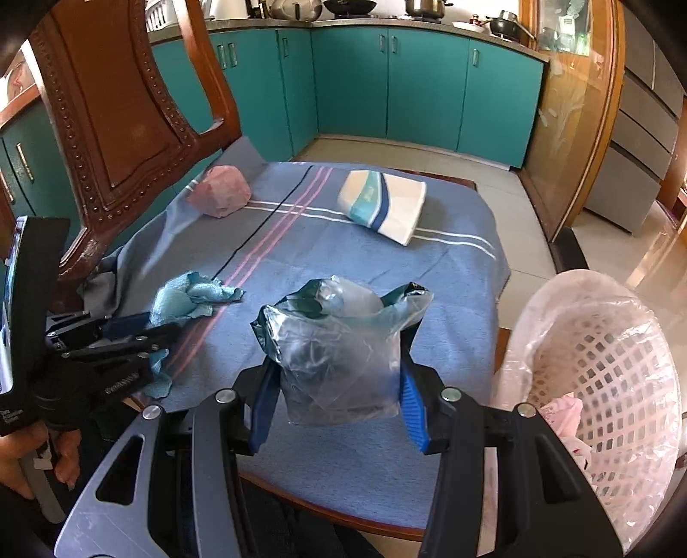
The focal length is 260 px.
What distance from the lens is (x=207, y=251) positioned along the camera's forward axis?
11.19 inches

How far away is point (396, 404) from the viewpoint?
0.10 metres

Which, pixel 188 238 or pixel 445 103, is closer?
pixel 188 238

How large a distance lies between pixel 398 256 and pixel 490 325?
0.11 m

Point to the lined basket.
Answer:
(610, 344)

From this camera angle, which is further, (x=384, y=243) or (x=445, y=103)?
(x=445, y=103)

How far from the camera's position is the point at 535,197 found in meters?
1.05

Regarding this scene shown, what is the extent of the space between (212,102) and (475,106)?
4.485 feet

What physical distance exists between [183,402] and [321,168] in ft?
1.12

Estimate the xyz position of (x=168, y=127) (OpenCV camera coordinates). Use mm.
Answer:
(-236, -208, 263)

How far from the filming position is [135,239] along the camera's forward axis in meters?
0.28

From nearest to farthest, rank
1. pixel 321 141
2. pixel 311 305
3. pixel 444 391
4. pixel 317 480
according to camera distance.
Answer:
pixel 444 391 → pixel 311 305 → pixel 317 480 → pixel 321 141

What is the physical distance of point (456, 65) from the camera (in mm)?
933

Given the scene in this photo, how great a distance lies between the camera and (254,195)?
35.3 centimetres

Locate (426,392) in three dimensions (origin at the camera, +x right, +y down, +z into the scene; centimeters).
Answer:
(2.8, 3.7, 7.7)

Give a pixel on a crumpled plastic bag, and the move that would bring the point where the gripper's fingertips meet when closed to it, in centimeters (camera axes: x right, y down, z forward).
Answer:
(339,344), offset (-0.1, -1.4, -4.0)

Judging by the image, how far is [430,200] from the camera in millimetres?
302

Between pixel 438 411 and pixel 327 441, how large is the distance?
4.34 inches

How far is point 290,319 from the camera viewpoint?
89mm
